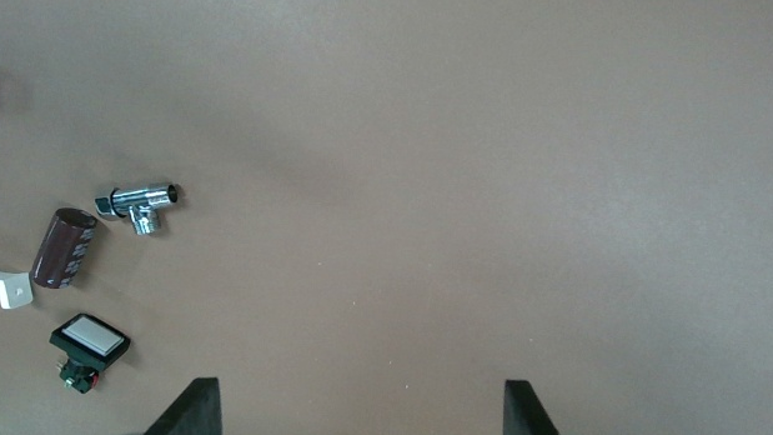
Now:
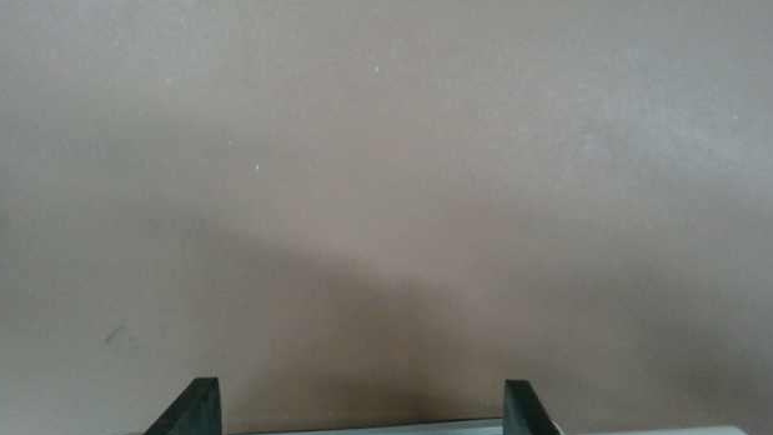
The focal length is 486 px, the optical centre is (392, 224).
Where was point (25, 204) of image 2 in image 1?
[204, 362]
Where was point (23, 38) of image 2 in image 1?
[243, 241]
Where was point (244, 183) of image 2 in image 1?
[391, 396]
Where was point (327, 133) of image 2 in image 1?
[473, 377]
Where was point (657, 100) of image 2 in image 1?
[758, 424]
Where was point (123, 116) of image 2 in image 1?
[306, 320]
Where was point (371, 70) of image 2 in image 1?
[525, 341]
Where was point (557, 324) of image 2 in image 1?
out of view
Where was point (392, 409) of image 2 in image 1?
out of view
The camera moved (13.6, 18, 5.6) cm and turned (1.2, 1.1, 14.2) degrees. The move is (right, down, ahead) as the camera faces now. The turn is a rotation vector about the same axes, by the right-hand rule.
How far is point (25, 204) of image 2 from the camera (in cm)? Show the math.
In image 1: (204, 362)
Lens distortion: small
Without the rotation = (204, 362) rotated by (-1.2, -1.1, -14.2) degrees = (233, 418)
Shift in y = 418 - 204 = 214 px
Pixels from centre = 418 - 224 = 194 px
Depth = (focal length · move down - pixels from centre · move ahead) / shift = (486 · 18 - 194 · 5.6) / 214 = (8748 - 1086.4) / 214 = 7661.6 / 214 = 35.8 cm
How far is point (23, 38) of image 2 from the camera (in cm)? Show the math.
In image 1: (243, 241)
Lens distortion: small
Without the rotation = (243, 241) rotated by (-1.2, -1.1, -14.2) degrees = (243, 289)
Shift in y = 289 - 38 = 251 px
Pixels from centre = 289 - 224 = 65 px
Depth = (focal length · move down - pixels from centre · move ahead) / shift = (486 · 18 - 65 · 5.6) / 251 = (8748 - 364) / 251 = 8384 / 251 = 33.4 cm
